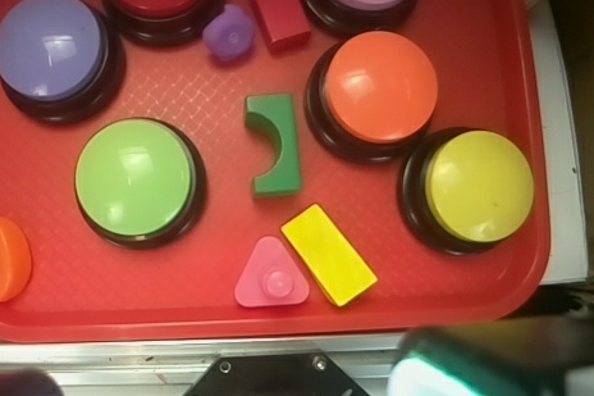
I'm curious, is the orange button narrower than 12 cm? yep
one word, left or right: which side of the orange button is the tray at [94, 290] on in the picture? left
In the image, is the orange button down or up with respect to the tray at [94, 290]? up
